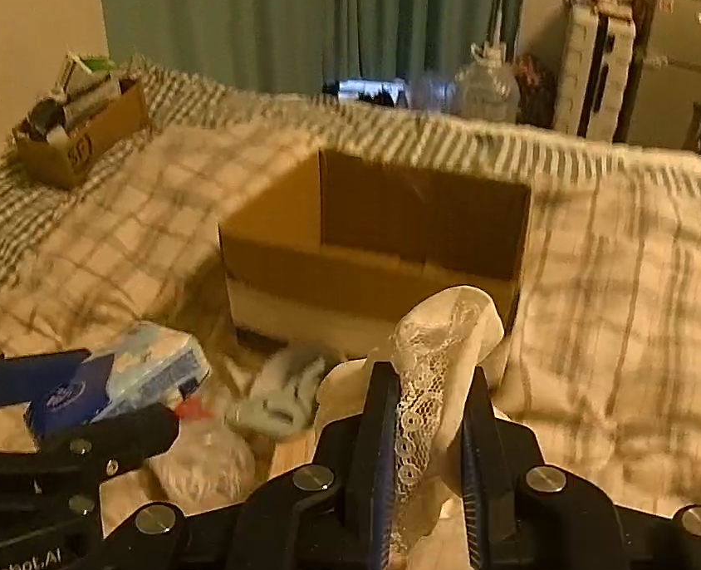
how far away is the plaid blanket at [677, 355] from the camera in this shot
Use cm. Answer: About 39.1cm.
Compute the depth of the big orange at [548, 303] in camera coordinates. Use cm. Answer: I can't spot any big orange.
What depth would a depth sensor at the camera report for the spot at pixel [391, 9] (cm)? Answer: The camera is 229.6cm from the spot at pixel [391, 9].
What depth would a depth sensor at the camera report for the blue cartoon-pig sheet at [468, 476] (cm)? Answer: I can't see the blue cartoon-pig sheet here.
